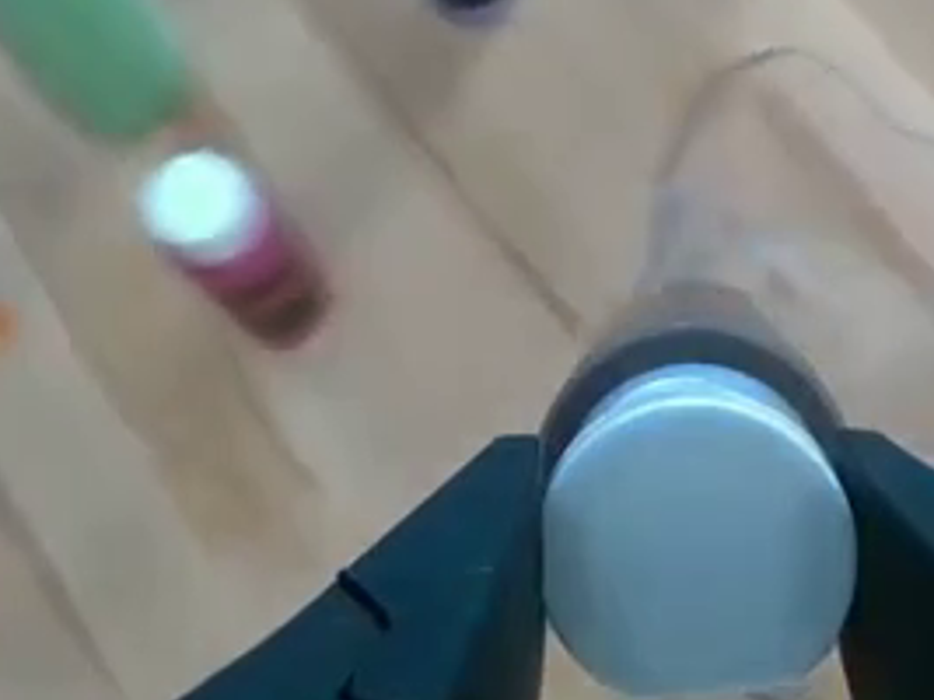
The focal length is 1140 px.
Is the pink white-capped bottle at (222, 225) narrow enough for gripper fingers that max out at 2.5 inches?
Options: Yes | No
Answer: Yes
camera fixed. does the pink white-capped bottle move left or right to get centred horizontally?
Options: right | left
Answer: right
